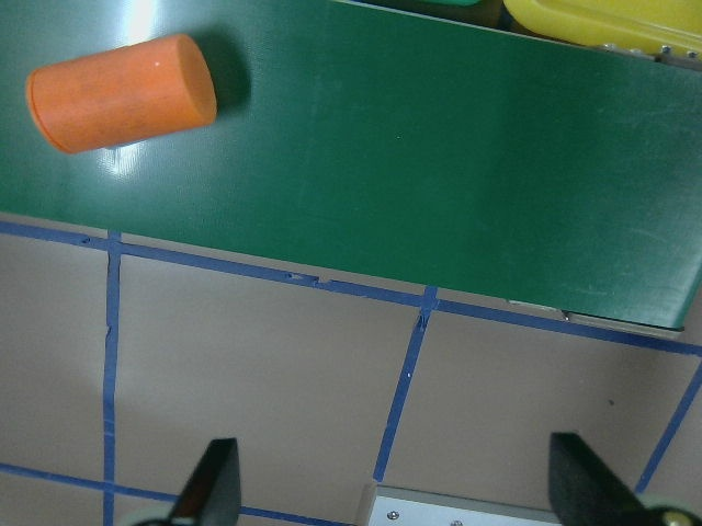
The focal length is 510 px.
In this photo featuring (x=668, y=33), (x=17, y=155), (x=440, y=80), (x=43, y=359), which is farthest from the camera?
(x=43, y=359)

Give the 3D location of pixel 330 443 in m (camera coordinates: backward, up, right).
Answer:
(-0.460, -0.161, -0.019)

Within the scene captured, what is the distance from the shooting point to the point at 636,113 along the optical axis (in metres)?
0.281

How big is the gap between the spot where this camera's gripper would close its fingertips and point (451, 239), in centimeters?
17.3

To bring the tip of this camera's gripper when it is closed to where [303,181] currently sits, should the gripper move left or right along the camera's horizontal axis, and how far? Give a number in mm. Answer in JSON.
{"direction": "left", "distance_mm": 41}

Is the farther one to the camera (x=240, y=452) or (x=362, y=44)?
(x=240, y=452)

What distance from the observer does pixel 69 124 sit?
0.868 ft

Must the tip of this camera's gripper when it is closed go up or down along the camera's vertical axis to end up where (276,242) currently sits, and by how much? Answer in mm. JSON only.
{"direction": "up", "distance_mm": 71}

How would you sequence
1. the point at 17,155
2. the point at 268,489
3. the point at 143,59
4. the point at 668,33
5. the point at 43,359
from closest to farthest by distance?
the point at 143,59 → the point at 17,155 → the point at 668,33 → the point at 43,359 → the point at 268,489

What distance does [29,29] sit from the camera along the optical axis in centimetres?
27.4

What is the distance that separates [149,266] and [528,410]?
338 mm

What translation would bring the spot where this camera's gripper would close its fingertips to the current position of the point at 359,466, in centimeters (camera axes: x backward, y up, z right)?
(-30.8, -12.8, -0.6)

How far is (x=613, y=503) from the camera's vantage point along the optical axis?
0.110 m

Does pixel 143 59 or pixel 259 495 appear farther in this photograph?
pixel 259 495

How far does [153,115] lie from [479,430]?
364 mm

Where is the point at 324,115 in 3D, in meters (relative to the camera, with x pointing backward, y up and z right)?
(-0.285, 0.084, -0.016)

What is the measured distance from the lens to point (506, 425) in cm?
44.9

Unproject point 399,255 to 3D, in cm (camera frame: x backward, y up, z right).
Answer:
(-31.3, 0.6, 2.9)

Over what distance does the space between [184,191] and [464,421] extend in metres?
0.306

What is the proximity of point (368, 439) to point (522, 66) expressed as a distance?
1.086 ft

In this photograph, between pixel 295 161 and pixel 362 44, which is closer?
pixel 362 44

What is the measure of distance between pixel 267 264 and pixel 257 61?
163 millimetres

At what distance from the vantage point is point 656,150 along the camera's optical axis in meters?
0.288

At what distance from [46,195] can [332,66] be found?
0.187 m

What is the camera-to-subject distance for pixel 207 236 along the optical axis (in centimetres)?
31.1

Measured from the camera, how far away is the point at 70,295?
16.11 inches

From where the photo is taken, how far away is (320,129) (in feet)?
0.944
